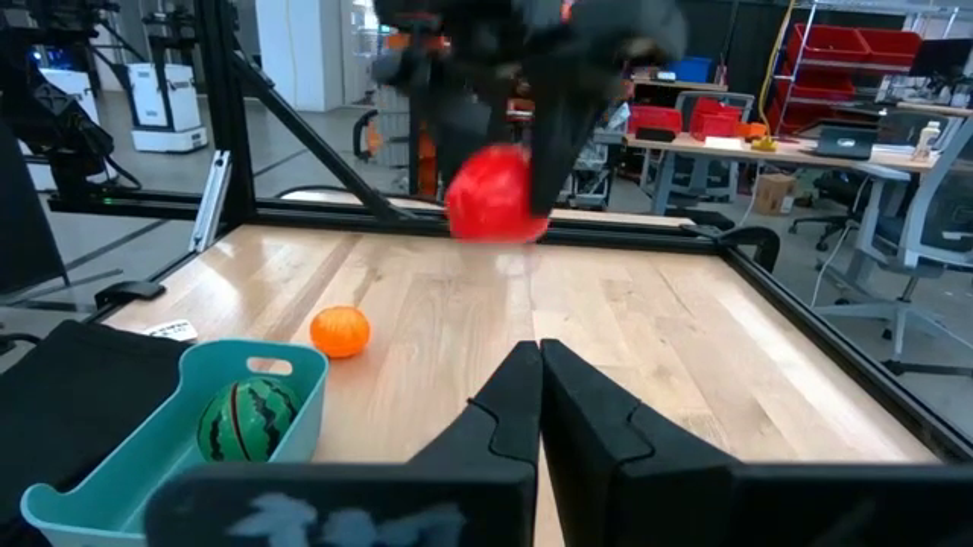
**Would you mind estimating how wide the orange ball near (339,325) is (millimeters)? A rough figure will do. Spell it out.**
fifty-one millimetres

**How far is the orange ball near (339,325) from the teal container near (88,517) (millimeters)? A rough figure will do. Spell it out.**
two hundred twelve millimetres

